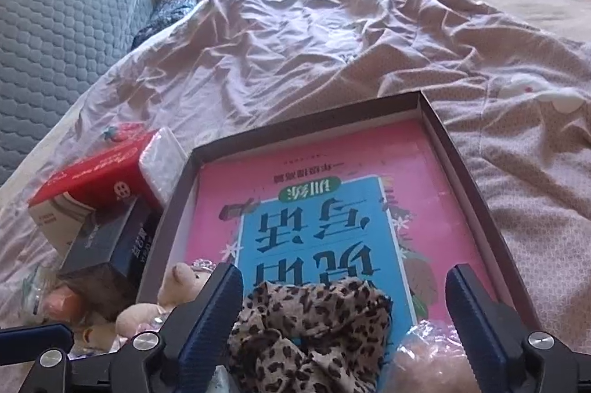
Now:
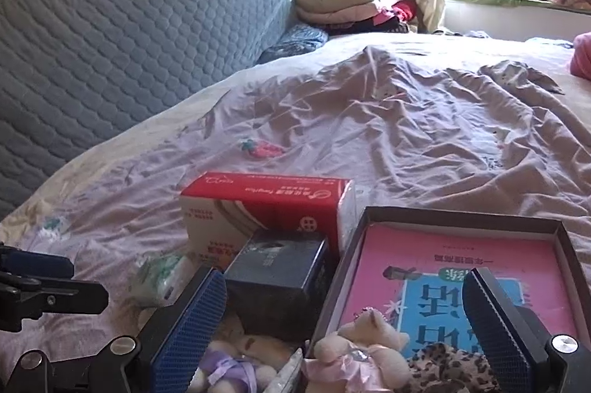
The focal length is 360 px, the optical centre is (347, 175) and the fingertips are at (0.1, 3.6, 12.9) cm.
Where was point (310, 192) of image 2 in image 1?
[120, 155]
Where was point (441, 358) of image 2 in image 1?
[269, 301]
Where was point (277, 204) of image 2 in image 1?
[93, 181]
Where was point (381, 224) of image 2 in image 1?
[214, 162]
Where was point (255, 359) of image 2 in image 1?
[97, 349]
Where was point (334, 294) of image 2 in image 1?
[159, 255]
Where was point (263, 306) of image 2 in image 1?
[100, 291]
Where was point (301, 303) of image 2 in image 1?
[121, 276]
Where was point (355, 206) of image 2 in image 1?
[179, 152]
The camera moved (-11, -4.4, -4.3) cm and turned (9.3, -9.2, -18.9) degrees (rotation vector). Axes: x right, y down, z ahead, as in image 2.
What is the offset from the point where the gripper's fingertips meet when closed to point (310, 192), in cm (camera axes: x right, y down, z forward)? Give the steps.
In image 1: (120, 155)
Lens distortion: too large to triangulate
Depth ≈ 34.6 cm
Right of the camera = (x - centre x) * depth / focal length = (310 - 347) * 34.6 / 360 = -3.6 cm
Down from the camera = (y - centre y) * depth / focal length = (192 - 175) * 34.6 / 360 = 1.6 cm
Offset = (right, down, depth) - fingertips = (-3.6, 1.6, 34.6) - (0.1, 3.6, 12.9) = (-3.7, -2.0, 21.7) cm
Would closing now pinch that exact spot? no
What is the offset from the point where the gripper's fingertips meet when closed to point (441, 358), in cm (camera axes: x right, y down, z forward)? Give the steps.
In image 1: (269, 301)
Lens distortion: too large to triangulate
Depth ≈ 23.3 cm
Right of the camera ≈ 6.9 cm
Down from the camera ≈ 13.5 cm
Offset = (right, down, depth) - fingertips = (6.9, 13.5, 23.3) - (0.1, 3.6, 12.9) = (6.8, 9.9, 10.4) cm
Would closing now pinch that exact spot? no
